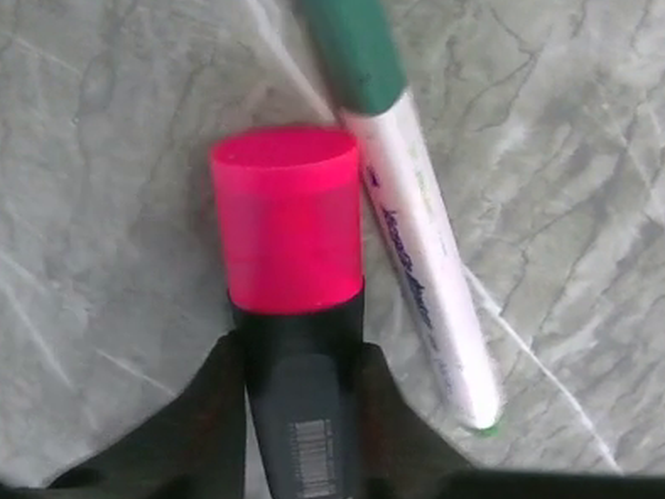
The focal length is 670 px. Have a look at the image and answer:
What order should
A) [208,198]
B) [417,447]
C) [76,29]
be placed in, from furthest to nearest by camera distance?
[208,198] > [76,29] > [417,447]

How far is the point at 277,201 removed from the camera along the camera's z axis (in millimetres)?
112

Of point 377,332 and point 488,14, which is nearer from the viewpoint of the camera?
point 488,14

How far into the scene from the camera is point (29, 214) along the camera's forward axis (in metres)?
0.13

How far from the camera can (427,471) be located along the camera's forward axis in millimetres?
75

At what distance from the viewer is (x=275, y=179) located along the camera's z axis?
4.32 inches

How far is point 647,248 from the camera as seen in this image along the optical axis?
0.15 meters

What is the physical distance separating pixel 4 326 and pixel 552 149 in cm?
12.4

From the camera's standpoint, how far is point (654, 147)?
133 millimetres

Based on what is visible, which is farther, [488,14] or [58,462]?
[58,462]

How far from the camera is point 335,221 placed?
0.12m

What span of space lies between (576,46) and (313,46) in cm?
4.7

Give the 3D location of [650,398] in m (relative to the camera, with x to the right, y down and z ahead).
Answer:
(0.085, 0.040, 0.177)

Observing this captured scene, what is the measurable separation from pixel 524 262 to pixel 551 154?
2.6 cm

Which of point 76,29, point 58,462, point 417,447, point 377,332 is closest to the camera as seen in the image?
point 417,447

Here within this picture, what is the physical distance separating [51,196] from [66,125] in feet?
0.05

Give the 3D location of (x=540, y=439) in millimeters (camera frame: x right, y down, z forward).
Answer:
(58, 53, 183)

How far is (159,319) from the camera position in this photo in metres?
0.15

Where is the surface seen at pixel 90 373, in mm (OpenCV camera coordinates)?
(-58, 30, 158)

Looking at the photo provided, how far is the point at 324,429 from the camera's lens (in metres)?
0.14

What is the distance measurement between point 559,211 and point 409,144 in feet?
0.13

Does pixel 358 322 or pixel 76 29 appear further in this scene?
pixel 358 322

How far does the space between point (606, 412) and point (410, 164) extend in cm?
10.0
